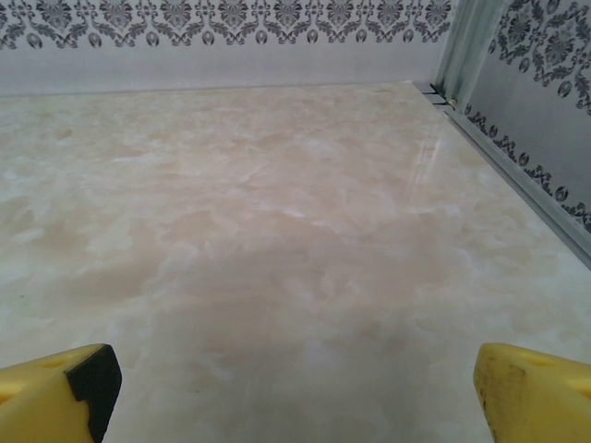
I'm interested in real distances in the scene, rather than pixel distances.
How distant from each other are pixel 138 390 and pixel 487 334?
0.592 feet

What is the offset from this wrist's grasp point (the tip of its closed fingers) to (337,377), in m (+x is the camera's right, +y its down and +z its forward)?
(0.020, 0.039, 0.083)

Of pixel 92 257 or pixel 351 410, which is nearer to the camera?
pixel 351 410

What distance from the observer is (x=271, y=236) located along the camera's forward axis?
0.799 ft

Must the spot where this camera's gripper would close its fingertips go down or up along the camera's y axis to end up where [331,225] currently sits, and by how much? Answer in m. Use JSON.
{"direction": "up", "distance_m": 0.035}

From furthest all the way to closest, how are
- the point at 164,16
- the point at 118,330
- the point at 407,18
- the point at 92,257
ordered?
the point at 407,18
the point at 164,16
the point at 92,257
the point at 118,330

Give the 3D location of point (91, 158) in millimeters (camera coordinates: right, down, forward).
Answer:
(-170, -56, 301)

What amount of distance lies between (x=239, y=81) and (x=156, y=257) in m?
0.289

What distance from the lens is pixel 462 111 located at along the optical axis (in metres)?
0.463

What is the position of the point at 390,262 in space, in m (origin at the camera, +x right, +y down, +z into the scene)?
(0.060, 0.024, 0.231)

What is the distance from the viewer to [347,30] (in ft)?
1.394

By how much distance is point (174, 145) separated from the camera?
1.049ft

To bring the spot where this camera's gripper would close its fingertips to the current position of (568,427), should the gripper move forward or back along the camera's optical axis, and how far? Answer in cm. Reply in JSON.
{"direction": "back", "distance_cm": 3.0}

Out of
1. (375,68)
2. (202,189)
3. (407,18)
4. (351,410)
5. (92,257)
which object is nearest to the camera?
(351,410)

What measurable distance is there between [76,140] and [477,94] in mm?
454

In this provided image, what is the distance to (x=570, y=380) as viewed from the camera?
0.228 feet

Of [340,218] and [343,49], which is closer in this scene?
[340,218]

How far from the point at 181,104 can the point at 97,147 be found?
0.328 feet

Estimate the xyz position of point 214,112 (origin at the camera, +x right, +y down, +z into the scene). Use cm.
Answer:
(-8.2, -11.4, 36.5)

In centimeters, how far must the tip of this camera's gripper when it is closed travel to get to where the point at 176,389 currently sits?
10.3

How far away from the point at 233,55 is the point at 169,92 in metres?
0.088

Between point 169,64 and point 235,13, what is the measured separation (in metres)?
0.094

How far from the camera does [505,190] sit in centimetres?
29.1

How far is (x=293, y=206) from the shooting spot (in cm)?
26.6

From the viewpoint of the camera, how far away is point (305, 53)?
1.422ft

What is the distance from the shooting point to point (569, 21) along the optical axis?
0.328 meters

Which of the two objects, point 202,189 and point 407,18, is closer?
point 202,189
